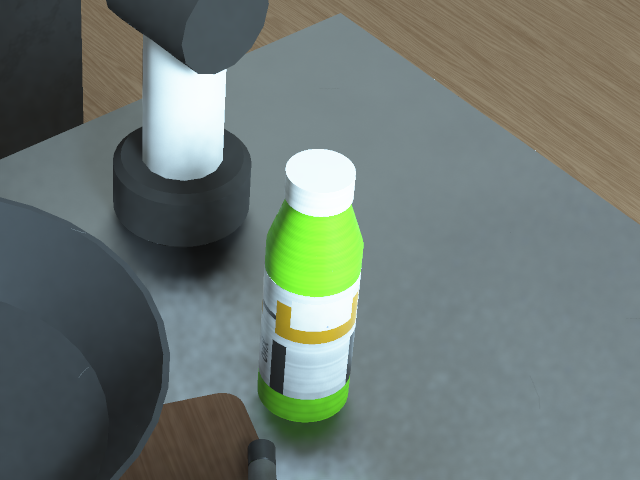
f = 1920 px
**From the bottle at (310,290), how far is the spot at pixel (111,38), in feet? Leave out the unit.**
5.3

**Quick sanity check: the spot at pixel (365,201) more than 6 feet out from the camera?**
No.

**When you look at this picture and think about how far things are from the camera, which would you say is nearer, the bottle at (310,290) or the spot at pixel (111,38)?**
bottle at (310,290)

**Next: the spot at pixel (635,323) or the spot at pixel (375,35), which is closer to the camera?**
spot at pixel (635,323)

